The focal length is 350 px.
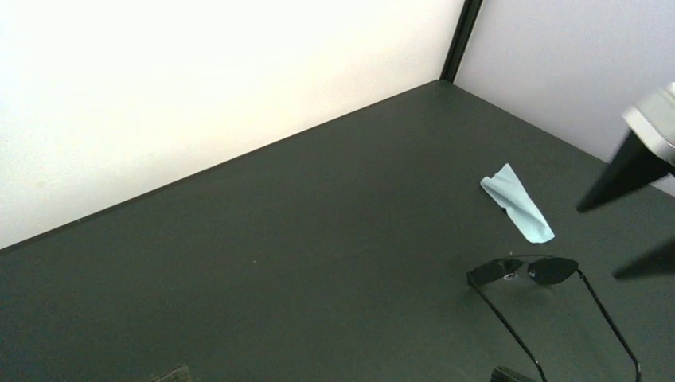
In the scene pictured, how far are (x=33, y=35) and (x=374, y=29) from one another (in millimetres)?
476

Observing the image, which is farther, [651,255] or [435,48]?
[435,48]

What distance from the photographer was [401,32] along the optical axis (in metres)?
0.667

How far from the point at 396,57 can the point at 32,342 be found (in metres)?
0.693

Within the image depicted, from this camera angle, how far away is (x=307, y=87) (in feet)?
1.902

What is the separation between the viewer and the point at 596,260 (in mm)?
474

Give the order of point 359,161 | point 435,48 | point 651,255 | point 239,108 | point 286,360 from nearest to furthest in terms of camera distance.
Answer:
point 651,255
point 286,360
point 239,108
point 359,161
point 435,48

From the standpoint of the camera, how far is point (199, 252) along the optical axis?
414 millimetres

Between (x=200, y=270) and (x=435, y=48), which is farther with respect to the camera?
(x=435, y=48)

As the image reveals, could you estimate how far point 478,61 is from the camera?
2.676 ft

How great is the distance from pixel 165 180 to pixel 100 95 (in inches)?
5.77

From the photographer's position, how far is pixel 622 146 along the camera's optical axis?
27.0cm

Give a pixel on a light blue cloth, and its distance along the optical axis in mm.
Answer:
(517, 203), 532 mm

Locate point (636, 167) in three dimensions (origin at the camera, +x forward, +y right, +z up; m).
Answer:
(0.274, 0.237, 0.021)

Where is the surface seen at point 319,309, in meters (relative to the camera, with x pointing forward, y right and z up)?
(0.379, -0.023, -0.127)

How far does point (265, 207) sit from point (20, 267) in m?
0.275

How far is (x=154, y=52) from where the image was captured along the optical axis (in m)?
0.387

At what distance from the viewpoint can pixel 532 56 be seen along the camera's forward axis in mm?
723
